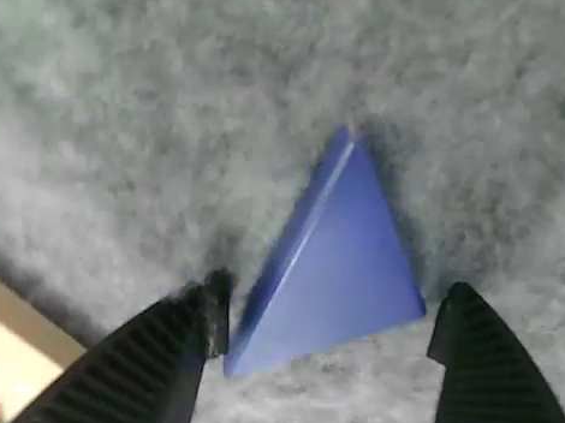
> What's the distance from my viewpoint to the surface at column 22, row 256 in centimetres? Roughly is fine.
From the look of it, the surface at column 22, row 256 is 11cm from the camera.
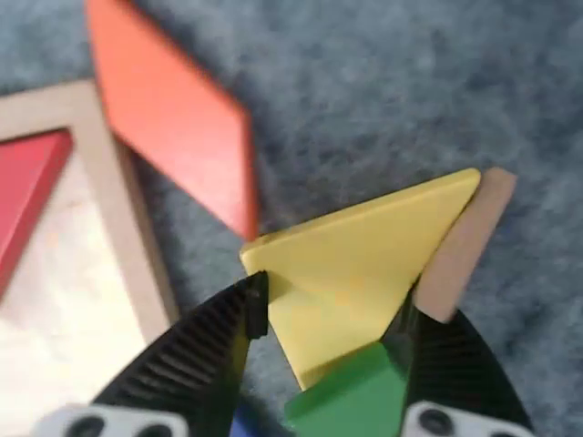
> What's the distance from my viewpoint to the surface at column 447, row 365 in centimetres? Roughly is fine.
From the look of it, the surface at column 447, row 365 is 9cm from the camera.
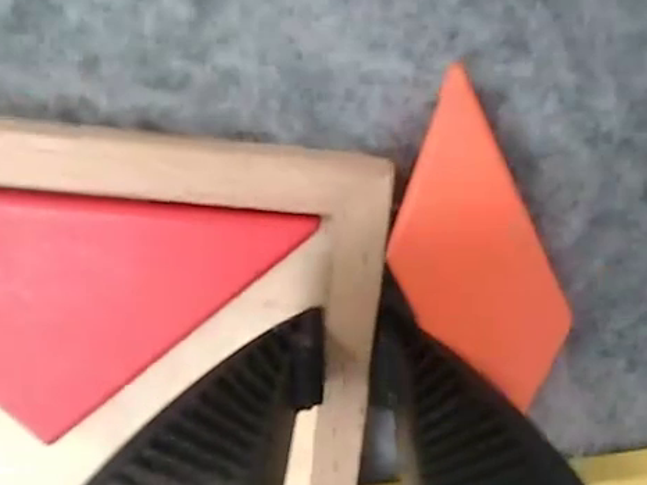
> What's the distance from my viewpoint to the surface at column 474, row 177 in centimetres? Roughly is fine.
From the look of it, the surface at column 474, row 177 is 11cm from the camera.
